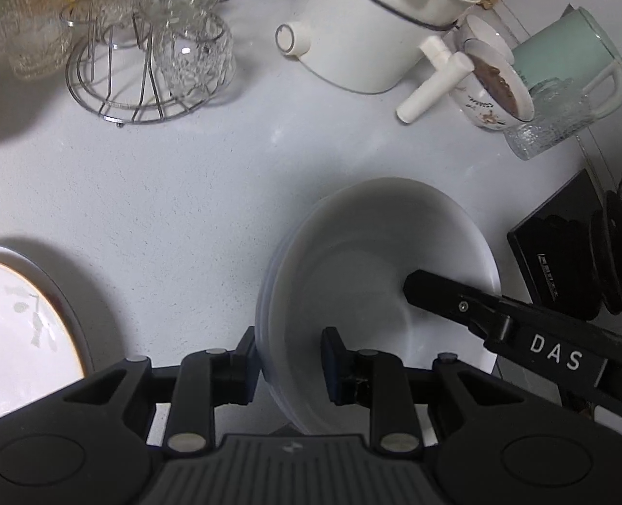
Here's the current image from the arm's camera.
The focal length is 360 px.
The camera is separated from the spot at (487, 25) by 50.8 centimetres.
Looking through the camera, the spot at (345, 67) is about 36.1 centimetres away.
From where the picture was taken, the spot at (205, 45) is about 24.1 centimetres away.
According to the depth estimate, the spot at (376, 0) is 27.0 centimetres from the camera.
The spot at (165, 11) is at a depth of 20.1 centimetres.
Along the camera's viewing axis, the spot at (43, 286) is 19.5 centimetres out.
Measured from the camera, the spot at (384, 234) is 17.7 centimetres away.
